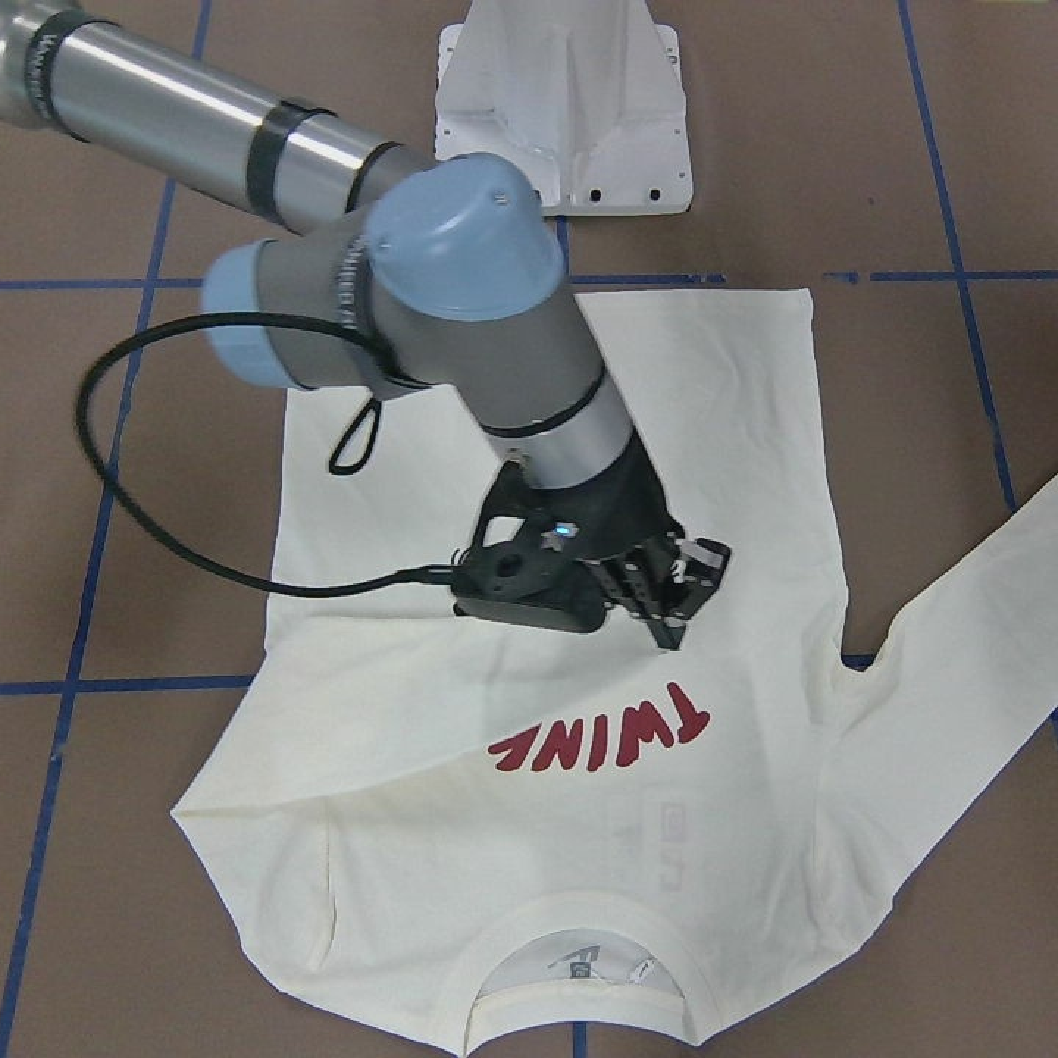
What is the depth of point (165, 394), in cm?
92.4
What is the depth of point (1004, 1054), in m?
0.73
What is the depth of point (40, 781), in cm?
78.0
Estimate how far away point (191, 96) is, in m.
0.61
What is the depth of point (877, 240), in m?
1.03
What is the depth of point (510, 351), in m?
0.46
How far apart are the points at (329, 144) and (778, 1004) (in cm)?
64.8
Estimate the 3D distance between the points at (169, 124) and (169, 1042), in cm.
61.1
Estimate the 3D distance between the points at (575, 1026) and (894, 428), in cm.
58.1
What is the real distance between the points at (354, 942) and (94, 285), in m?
0.66
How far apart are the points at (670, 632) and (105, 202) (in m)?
0.77
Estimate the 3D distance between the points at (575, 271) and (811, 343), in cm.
24.4
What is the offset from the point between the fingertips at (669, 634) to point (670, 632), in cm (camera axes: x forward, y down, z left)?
-1.6, -0.3, 0.0
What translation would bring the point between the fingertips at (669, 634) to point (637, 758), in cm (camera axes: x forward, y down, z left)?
13.0, 11.2, 2.2
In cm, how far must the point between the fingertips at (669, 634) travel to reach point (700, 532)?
22.3
